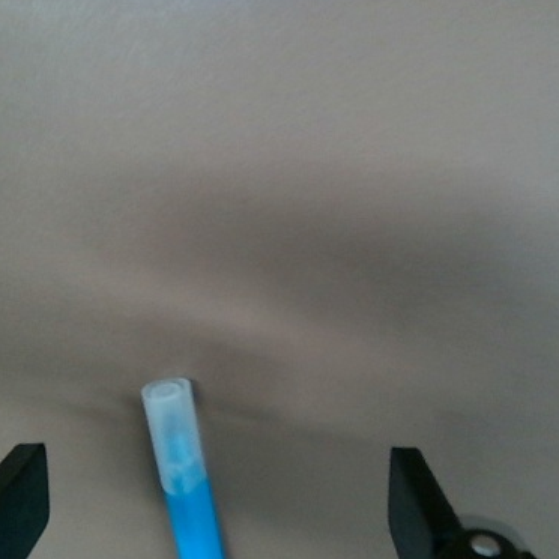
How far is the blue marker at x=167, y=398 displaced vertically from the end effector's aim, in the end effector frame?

1 cm up.

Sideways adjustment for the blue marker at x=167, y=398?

2 cm to the left.

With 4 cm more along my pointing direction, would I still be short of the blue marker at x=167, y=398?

No.

